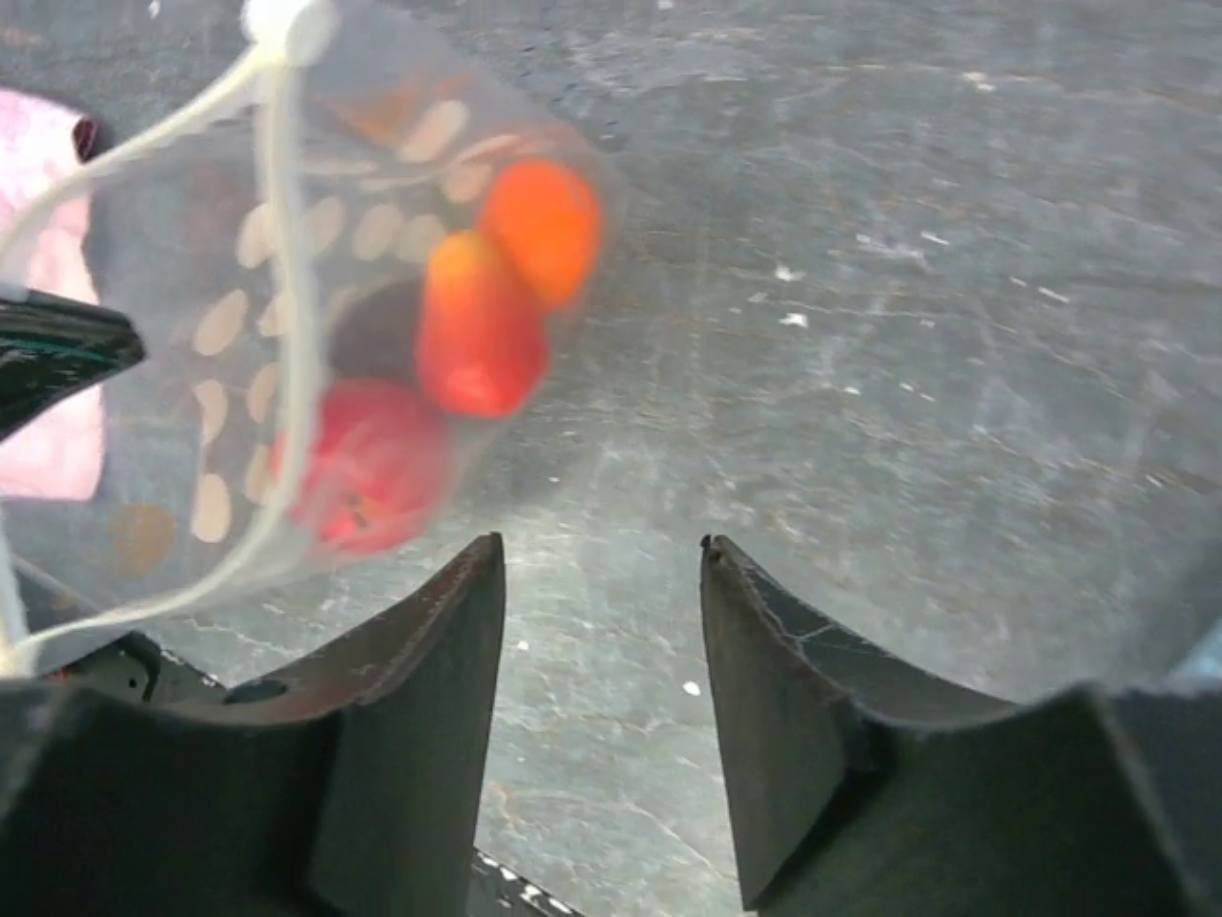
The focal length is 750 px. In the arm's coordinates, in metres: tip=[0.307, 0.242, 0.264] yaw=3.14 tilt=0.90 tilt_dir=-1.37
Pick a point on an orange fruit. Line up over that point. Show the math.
Orange fruit: at (545, 220)
Where the gripper would land: (720, 487)
Offset right in the image ≈ -0.075 m
Offset up in the image ≈ 0.126 m
Image right, in the arm's axes = (cos(yaw), sin(yaw)) = (cos(3.14), sin(3.14)) = (-1.000, 0.002)
Image up, in the arm's axes = (-sin(yaw), cos(yaw)) = (-0.002, -1.000)
Move = offset right · image right + offset up · image up = -0.075 · (-1.000, 0.002) + 0.126 · (-0.002, -1.000) = (0.075, -0.126) m
Target = tip + move = (0.307, 0.242) + (0.075, -0.126) = (0.382, 0.116) m
Length of the move = √(0.075² + (-0.126)²) = 0.147 m
Lined up before the move (within 0.02 m)? 0.147 ≥ 0.02, so no
